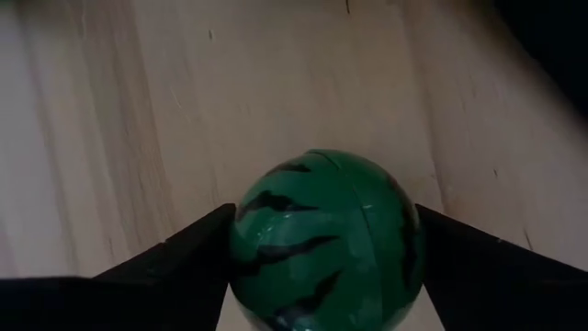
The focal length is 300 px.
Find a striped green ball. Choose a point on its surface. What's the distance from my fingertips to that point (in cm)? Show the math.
Where the fingertips would meet: pixel (324, 220), depth ≈ 11.0 cm
Striped green ball: pixel (323, 241), depth ≈ 7.1 cm
Ahead = object depth - fingertip depth = 7.1 - 11.0 = -3.9 cm
Right of the fingertips ≈ -0.4 cm
Down from the fingertips ≈ -0.2 cm
Distance = sqrt(ahead^2 + right^2 + down^2) = sqrt((-3.9)^2 + (-0.4)^2 + (-0.2)^2) = 3.9 cm
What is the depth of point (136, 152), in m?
0.132
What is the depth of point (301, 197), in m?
0.075
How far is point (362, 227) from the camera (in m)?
0.073
